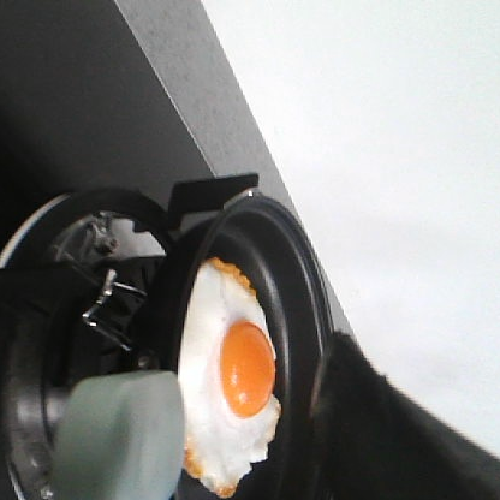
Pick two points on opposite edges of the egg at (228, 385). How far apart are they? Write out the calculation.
Actual span ≈ 9.3 cm
Opposite edges: (220, 259), (236, 488)
Span in pixels = √((236 − 220)² + (488 − 259)²) = 230 px
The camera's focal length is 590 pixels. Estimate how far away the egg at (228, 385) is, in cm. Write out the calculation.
Depth = focal length × actual span ÷ span in pixels = 590 × 9.3 ÷ 230 = 23.9 cm
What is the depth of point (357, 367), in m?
0.10
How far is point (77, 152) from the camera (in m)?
0.28
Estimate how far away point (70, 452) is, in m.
0.10
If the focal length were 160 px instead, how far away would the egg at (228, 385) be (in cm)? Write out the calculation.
Depth = focal length × actual span ÷ span in pixels = 160 × 9.3 ÷ 230 = 6.5 cm
